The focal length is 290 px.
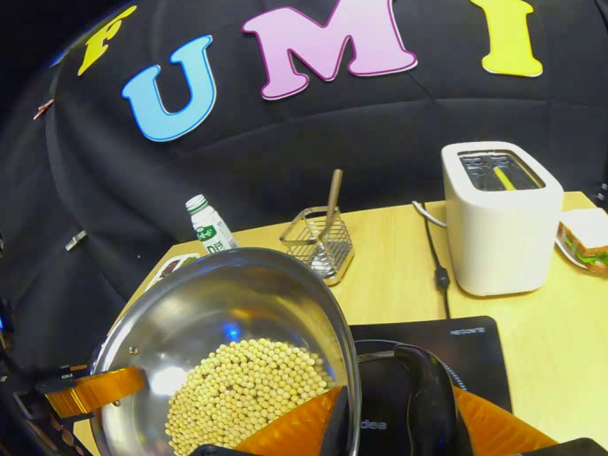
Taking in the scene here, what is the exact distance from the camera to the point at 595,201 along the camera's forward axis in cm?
51.0

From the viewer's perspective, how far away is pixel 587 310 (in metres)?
0.195

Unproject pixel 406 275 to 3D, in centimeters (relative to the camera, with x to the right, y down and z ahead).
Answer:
(15.2, 8.0, 39.6)

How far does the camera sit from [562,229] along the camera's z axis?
0.939 feet

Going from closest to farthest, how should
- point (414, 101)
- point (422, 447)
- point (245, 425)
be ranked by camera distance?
point (422, 447), point (245, 425), point (414, 101)

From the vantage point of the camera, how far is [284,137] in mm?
686

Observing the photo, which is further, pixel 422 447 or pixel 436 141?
pixel 436 141

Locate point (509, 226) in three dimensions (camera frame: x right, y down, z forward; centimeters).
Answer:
(20.0, -0.8, 22.7)

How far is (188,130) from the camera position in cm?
71.3

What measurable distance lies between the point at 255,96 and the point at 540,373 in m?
0.799

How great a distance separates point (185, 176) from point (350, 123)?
19.66 inches

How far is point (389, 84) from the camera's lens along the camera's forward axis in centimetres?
55.3

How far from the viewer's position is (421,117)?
0.576 meters

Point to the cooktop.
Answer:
[443,351]

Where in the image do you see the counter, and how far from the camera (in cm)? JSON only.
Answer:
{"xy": [603, 347], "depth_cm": 14.7}

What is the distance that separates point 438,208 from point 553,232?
303 millimetres

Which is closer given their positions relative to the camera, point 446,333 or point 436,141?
point 446,333

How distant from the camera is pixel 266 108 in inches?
25.61

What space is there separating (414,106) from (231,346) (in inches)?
24.75
